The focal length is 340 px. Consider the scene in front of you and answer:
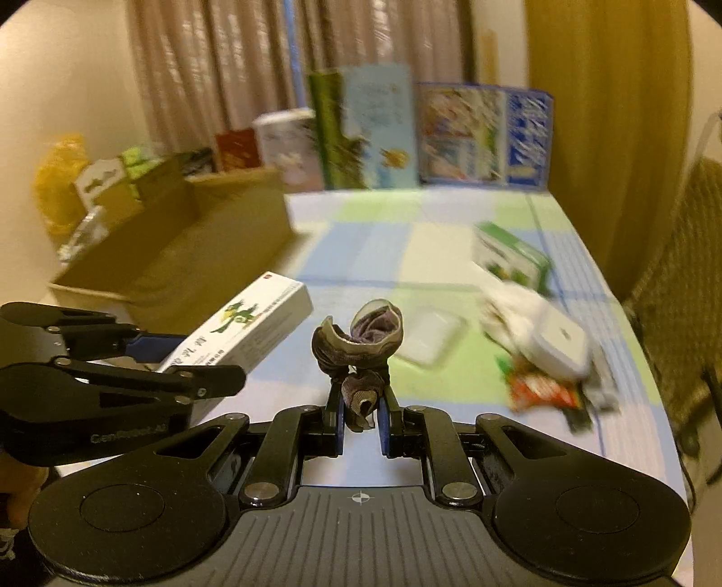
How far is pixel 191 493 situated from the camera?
0.167ft

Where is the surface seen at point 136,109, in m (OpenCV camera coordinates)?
(-1.396, -1.261, 1.467)

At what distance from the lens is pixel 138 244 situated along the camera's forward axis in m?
0.462

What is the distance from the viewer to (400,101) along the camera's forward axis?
22.06 inches

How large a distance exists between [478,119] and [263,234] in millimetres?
481

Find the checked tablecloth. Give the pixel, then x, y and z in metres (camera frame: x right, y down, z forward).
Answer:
[388,235], at (0.046, -0.125, 0.542)

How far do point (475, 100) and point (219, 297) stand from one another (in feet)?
1.944

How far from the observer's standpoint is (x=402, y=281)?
0.442 meters

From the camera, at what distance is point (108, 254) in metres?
0.403

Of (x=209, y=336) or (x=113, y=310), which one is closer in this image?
(x=209, y=336)

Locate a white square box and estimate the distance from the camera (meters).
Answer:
[560,343], 0.258 meters

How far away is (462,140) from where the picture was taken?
615 millimetres

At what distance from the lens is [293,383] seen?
0.329 meters

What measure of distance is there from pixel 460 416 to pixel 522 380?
0.068m

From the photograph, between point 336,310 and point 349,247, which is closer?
point 336,310

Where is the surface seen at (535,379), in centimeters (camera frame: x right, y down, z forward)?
(16.0, 6.2, 27.5)

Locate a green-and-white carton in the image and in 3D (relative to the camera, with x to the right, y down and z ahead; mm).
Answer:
[510, 258], at (184, -66, 382)

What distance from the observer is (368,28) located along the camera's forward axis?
1108 millimetres

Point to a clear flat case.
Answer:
(429,339)

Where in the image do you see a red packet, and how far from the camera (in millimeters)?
[542, 393], 264 millimeters

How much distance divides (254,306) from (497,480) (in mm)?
181

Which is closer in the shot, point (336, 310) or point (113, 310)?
point (113, 310)

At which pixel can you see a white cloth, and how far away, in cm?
[515, 312], 31.1 cm
